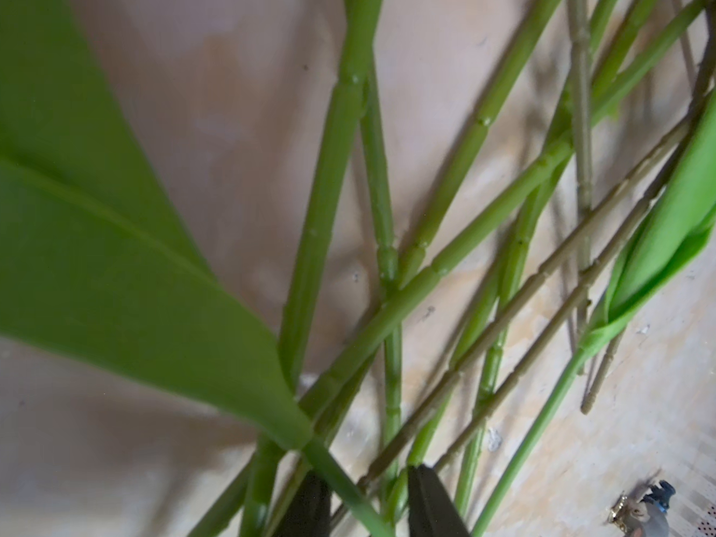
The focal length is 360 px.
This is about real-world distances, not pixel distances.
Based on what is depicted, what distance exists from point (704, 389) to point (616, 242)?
29.6 centimetres

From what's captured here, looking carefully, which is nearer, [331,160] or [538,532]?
[331,160]

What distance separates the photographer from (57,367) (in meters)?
0.072

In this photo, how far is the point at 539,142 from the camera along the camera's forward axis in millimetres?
113

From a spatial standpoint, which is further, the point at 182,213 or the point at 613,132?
the point at 613,132

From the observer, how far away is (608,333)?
0.130 metres

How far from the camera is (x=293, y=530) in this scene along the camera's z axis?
70 millimetres

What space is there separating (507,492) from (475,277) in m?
0.131

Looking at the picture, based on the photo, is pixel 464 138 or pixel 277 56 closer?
pixel 277 56

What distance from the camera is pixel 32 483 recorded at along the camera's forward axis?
7.6cm

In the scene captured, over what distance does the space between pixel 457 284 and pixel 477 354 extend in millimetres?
22

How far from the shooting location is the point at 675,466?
34.7 cm

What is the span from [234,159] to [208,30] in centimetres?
2.0

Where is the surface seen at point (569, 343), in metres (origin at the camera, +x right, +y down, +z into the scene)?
(0.099, 0.033, 0.165)

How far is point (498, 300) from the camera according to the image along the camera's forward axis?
124 mm

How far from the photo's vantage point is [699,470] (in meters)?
0.412

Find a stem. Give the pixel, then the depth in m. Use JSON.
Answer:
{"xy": [339, 484], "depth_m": 0.086}

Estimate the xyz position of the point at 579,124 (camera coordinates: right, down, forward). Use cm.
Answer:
(6.1, -3.7, 10.0)
